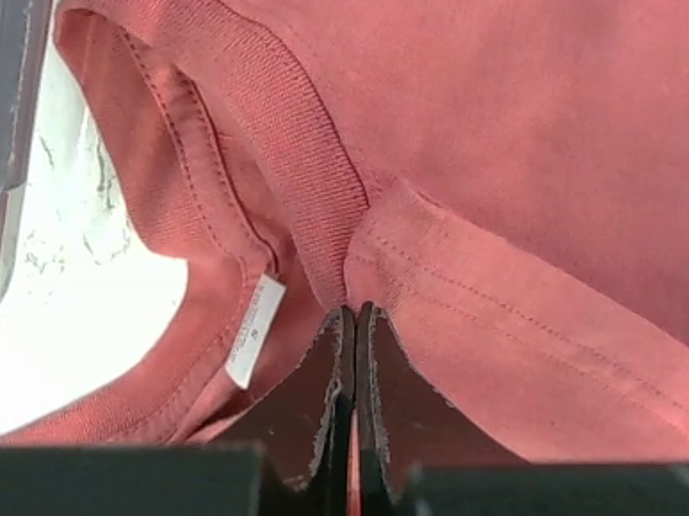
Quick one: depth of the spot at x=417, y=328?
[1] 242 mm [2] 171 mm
2
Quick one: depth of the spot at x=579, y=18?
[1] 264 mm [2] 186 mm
2
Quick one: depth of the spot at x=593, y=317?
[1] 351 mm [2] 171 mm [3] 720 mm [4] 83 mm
2
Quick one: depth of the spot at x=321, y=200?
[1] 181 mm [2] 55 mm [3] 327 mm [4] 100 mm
1
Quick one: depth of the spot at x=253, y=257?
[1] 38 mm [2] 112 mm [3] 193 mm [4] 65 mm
3
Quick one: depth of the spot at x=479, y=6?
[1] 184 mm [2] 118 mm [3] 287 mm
1
